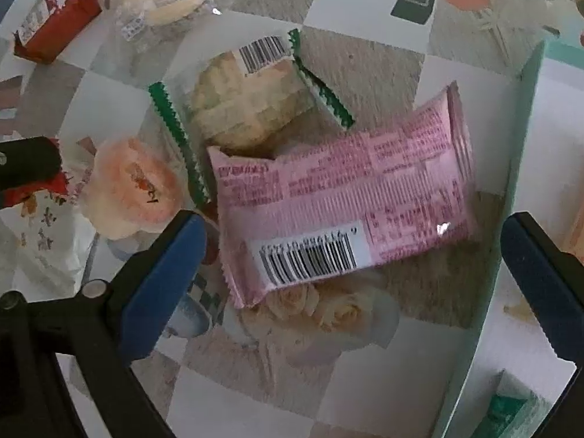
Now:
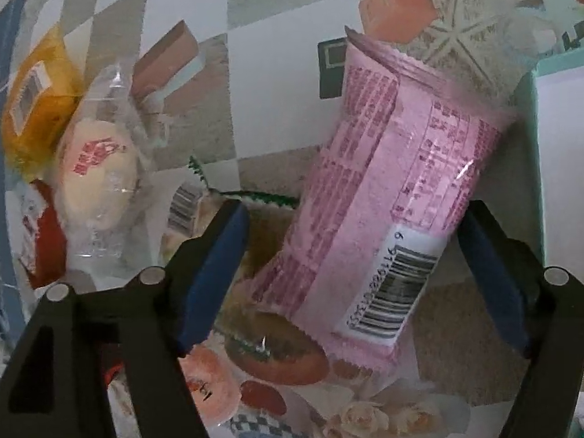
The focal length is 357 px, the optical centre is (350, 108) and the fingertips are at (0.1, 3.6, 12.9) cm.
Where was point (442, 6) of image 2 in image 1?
[495, 3]
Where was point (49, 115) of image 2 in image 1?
out of view
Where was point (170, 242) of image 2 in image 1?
[225, 65]
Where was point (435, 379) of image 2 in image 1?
[384, 271]
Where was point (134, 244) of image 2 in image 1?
[158, 53]
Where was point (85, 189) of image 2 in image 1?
out of view
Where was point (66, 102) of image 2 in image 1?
out of view
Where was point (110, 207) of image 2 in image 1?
[178, 2]
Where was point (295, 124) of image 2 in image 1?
[362, 22]
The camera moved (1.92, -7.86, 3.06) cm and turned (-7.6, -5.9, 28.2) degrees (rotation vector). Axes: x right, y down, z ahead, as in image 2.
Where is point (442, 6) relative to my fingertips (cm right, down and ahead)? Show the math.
Same point in image 1: (495, 3)
Lens distortion: too large to triangulate
Estimated depth ~ 13.9 cm
Right of the camera ~ 3.8 cm
Down from the camera ~ -4.2 cm
Offset = (right, down, depth) - fingertips = (3.8, -4.2, 13.9) - (0.1, 3.6, 12.9) = (3.7, -7.8, 1.0) cm
Between the fingers? no
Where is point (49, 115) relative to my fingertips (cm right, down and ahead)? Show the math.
Same point in image 1: out of view, so can't triangulate
Estimated depth ~ 17.7 cm
Right of the camera ~ -20.3 cm
Down from the camera ~ 0.5 cm
Offset = (right, down, depth) - fingertips = (-20.3, 0.5, 17.7) - (0.1, 3.6, 12.9) = (-20.4, -3.1, 4.8) cm
Between the fingers? no
